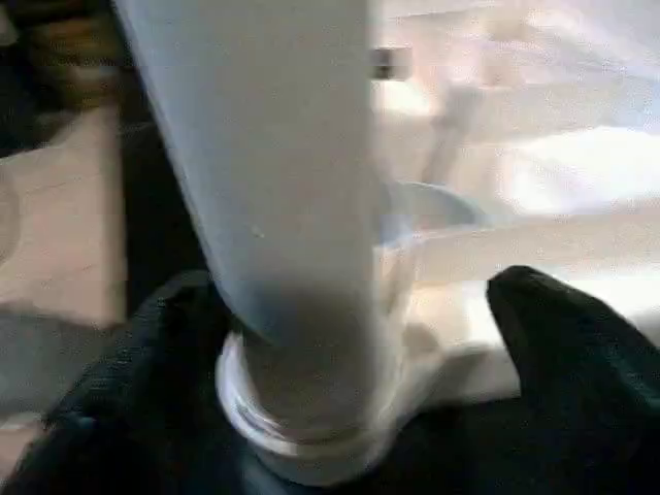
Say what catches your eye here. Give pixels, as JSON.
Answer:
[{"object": "leg", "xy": [279, 206]}]

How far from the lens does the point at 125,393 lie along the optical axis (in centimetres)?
6.1

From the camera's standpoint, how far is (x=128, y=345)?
0.067 meters

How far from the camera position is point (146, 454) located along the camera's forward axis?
0.209ft

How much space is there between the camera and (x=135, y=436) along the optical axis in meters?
0.062
